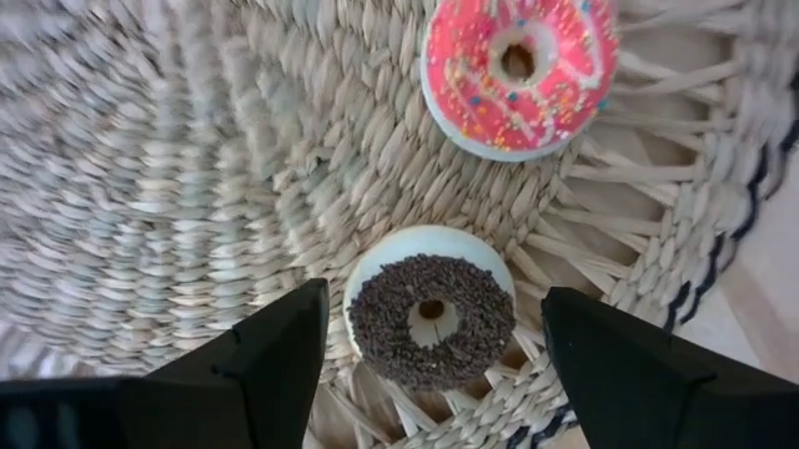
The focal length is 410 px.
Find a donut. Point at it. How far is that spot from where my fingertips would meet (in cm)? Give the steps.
Where the fingertips would meet: at (440, 298), depth ≈ 11.0 cm
Donut: at (519, 55), depth ≈ 9.8 cm
Ahead = object depth - fingertip depth = 9.8 - 11.0 = -1.2 cm
Right of the fingertips ≈ 1.8 cm
Down from the fingertips ≈ -6.1 cm
Total distance = √(ahead² + right² + down²) = √((-1.2)² + 1.8² + (-6.1)²) = 6.5 cm
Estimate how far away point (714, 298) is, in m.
0.129
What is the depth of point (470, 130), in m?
0.100
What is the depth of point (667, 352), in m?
0.067
